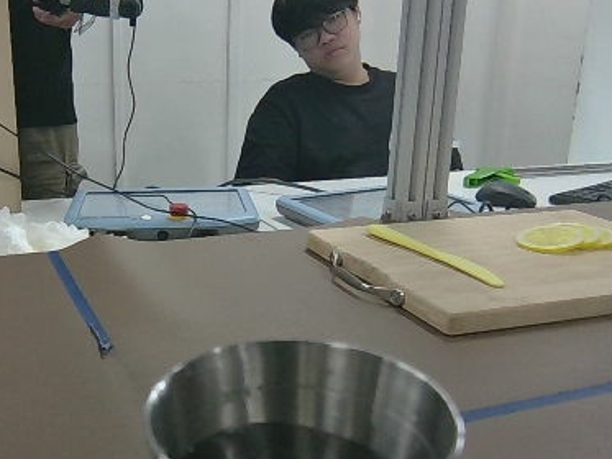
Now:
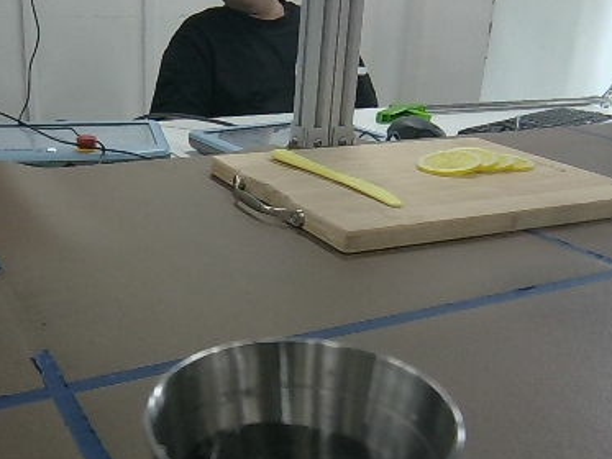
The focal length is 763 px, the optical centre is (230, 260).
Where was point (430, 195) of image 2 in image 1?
[532, 275]
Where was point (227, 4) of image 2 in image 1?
[312, 70]
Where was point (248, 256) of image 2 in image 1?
[350, 337]
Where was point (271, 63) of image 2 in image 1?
[356, 128]
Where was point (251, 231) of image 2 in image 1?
[351, 311]
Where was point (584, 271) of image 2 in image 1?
out of view
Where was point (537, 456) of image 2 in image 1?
out of view
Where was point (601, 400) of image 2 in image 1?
out of view
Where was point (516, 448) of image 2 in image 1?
out of view
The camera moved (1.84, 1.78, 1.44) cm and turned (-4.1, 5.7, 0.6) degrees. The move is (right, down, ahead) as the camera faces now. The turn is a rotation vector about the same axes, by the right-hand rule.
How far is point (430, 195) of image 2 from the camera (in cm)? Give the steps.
Same point in image 1: (532, 275)
Lens distortion: small
Corrected for the turn = (532, 275) rotated by (4.1, -5.7, -0.6) degrees = (447, 218)
Disparity in y = 218 - 195 = 23 px
Pixels from centre = 218 - 260 = -42 px
Depth = (focal length * move down - pixels from centre * move ahead) / disparity = (763 * 1.78 - (-42) * 1.44) / 23 = (1358.14 - (-60.48)) / 23 = 1418.62 / 23 = 61.7 cm
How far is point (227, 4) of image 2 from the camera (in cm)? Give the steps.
Same point in image 1: (312, 70)
Lens distortion: small
Corrected for the turn = (312, 70) rotated by (4.1, -5.7, -0.6) degrees = (234, 12)
Disparity in y = 12 - 4 = 8 px, too small to triangulate
Depth: about 184.4 cm
